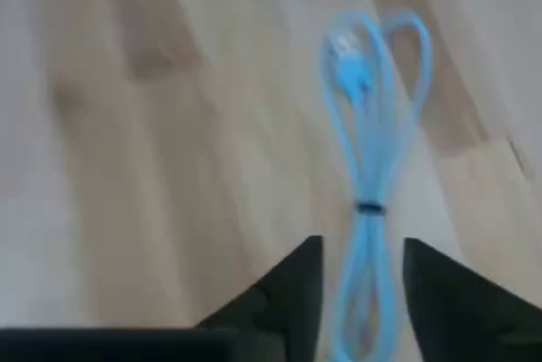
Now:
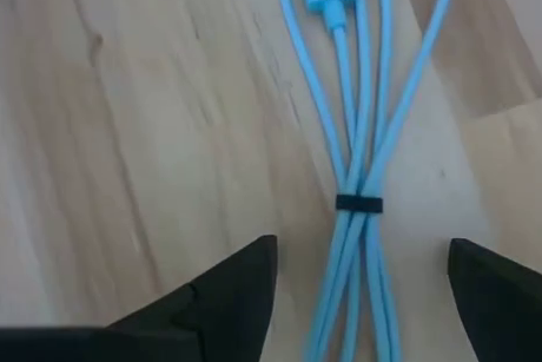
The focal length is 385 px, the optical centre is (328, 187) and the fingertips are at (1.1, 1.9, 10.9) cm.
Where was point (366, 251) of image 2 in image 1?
[374, 243]
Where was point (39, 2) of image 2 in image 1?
[175, 83]
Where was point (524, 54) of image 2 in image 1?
[474, 115]
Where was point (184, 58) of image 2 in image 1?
[261, 118]
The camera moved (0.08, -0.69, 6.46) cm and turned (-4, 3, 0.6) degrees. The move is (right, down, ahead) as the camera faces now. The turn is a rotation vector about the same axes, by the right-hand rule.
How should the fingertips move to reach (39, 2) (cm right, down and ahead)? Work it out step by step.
In image 1: (175, 83)
Lens distortion: small
With the camera's turn undone = (175, 83) rotated by (4, -3, -0.6) degrees = (146, 53)
Parallax in x = 146 − 39 = 107 px
Pixels from centre = 146 − 328 = -182 px
Depth = (focal length × move right − pixels from centre × move ahead) / parallax = (385 × 0.08 − (-182) × 6.46) / 107 = (30.8 − (-1175.72)) / 107 = 1206.52 / 107 = 11.3 cm
Right of the camera = (x − centre x) × depth / focal length = (39 − 328) × 11.3 / 385 = -8.5 cm
Down from the camera = (y − centre y) × depth / focal length = (2 − 187) × 11.3 / 385 = -5.4 cm
Offset = (right, down, depth) − fingertips = (-8.5, -5.4, 11.3) − (1.1, 1.9, 10.9) = (-9.6, -7.3, 0.4) cm
Between the fingers? no
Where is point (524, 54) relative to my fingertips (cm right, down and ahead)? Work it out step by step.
In image 1: (474, 115)
Lens distortion: small
With the camera's turn undone = (474, 115) rotated by (4, -3, -0.6) degrees = (453, 87)
Parallax in x = 453 − 524 = -71 px
Pixels from centre = 453 − 328 = 125 px
Depth = (focal length × move right − pixels from centre × move ahead) / parallax = (385 × 0.08 − 125 × 6.46) / (-71) = (30.8 − 807.5) / (-71) = -776.7 / (-71) = 10.9 cm
Right of the camera = (x − centre x) × depth / focal length = (524 − 328) × 10.9 / 385 = 5.5 cm
Down from the camera = (y − centre y) × depth / focal length = (54 − 187) × 10.9 / 385 = -3.8 cm
Offset = (right, down, depth) − fingertips = (5.5, -3.8, 10.9) − (1.1, 1.9, 10.9) = (4.4, -5.7, 0.0) cm
Between the fingers? no
